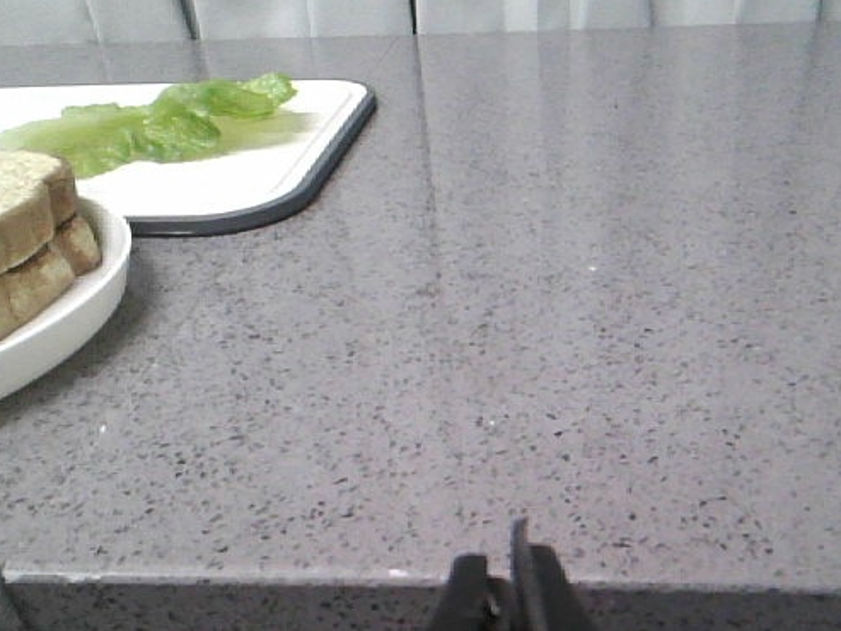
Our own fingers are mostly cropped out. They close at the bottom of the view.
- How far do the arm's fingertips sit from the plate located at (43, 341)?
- 20.6 cm.
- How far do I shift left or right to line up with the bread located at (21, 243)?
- Left: 16.6 cm.
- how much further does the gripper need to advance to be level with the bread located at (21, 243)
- 19.1 cm.
